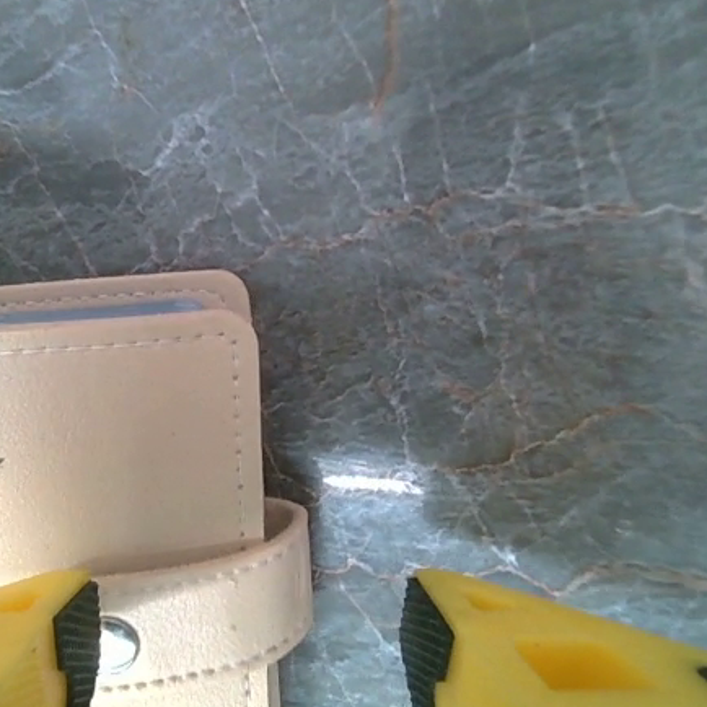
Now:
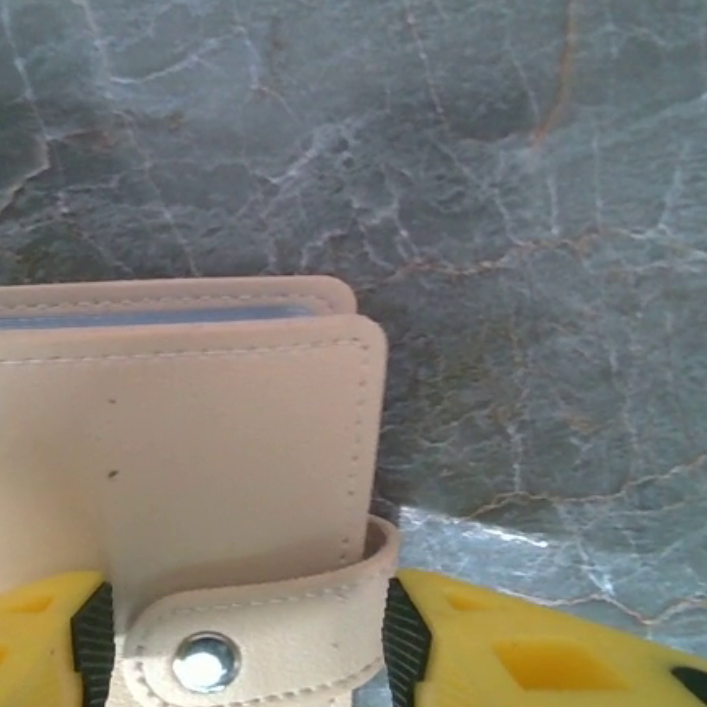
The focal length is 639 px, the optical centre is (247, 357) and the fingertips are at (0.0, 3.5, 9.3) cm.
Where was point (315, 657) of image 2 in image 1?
[213, 639]
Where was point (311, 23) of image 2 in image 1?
[156, 19]
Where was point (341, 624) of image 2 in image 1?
[237, 607]
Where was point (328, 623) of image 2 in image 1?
[223, 606]
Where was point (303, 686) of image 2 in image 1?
[205, 667]
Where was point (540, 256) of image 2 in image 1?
[396, 225]
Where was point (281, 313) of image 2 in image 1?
[166, 308]
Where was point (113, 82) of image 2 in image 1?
out of view
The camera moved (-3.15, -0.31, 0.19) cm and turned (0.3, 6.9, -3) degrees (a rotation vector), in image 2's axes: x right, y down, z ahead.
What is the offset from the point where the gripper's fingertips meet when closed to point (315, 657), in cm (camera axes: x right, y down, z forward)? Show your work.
Same point in image 1: (213, 639)
Lens distortion: small
With the camera's turn undone = (213, 639) rotated by (-0.3, -6.9, 3) degrees = (120, 643)
Disparity in x = 120 - 315 = -195 px
Pixels from centre = 120 - 247 = -127 px
Depth = (focal length * move right - pixels from centre * move ahead) / disparity = (639 * (-3.15) - (-127) * 0.19) / (-195) = (-2012.85 - (-24.13)) / (-195) = -1988.72 / (-195) = 10.2 cm
Right of the camera = (x - centre x) * depth / focal length = (315 - 247) * 10.2 / 639 = 1.1 cm
Down from the camera = (y - centre y) * depth / focal length = (657 - 357) * 10.2 / 639 = 4.8 cm
From the fingertips = (right, down, depth) - fingertips = (1.1, 4.8, 10.2) - (0.0, 3.5, 9.3) = (1.1, 1.3, 0.9) cm
Would the fingertips close on that exact spot? maybe
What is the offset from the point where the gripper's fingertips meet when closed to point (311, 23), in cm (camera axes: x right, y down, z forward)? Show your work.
Same point in image 1: (156, 19)
Lens distortion: small
With the camera's turn undone = (156, 19) rotated by (-0.3, -6.9, 3) degrees = (94, 9)
Disparity in x = 94 - 311 = -217 px
Pixels from centre = 94 - 247 = -153 px
Depth = (focal length * move right - pixels from centre * move ahead) / disparity = (639 * (-3.15) - (-153) * 0.19) / (-217) = (-2012.85 - (-29.07)) / (-217) = -1983.78 / (-217) = 9.1 cm
Right of the camera = (x - centre x) * depth / focal length = (311 - 247) * 9.1 / 639 = 0.9 cm
Down from the camera = (y - centre y) * depth / focal length = (23 - 357) * 9.1 / 639 = -4.8 cm
From the fingertips = (right, down, depth) - fingertips = (0.9, -4.8, 9.1) - (0.0, 3.5, 9.3) = (0.9, -8.3, -0.2) cm
Would the fingertips close on that exact spot? no
